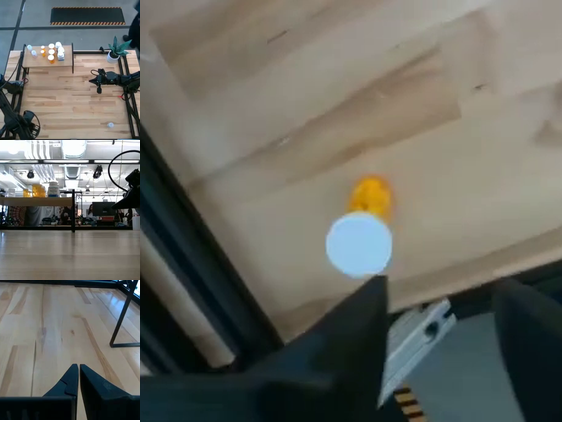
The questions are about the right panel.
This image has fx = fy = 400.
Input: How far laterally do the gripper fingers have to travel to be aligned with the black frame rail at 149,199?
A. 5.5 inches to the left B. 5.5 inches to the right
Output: A. 5.5 inches to the left
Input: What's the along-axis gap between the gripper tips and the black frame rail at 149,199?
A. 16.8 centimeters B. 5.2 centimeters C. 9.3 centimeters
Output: C. 9.3 centimeters
